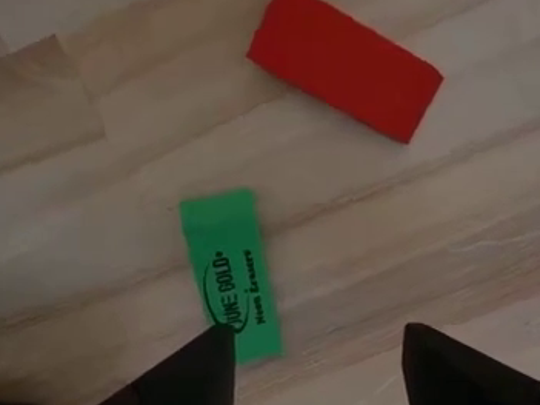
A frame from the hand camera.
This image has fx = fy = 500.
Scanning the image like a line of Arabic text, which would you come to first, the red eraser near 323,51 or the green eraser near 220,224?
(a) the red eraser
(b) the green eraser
(a)
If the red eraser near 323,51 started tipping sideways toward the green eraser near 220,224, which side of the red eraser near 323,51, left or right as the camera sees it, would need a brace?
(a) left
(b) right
(a)
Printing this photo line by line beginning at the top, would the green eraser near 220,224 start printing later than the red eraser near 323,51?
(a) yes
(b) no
(a)
